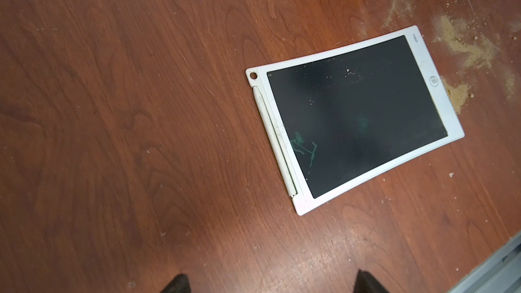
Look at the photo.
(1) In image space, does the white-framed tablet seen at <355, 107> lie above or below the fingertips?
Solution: above
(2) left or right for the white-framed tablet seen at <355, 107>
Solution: right
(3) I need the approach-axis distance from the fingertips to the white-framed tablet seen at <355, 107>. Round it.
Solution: 0.20 metres
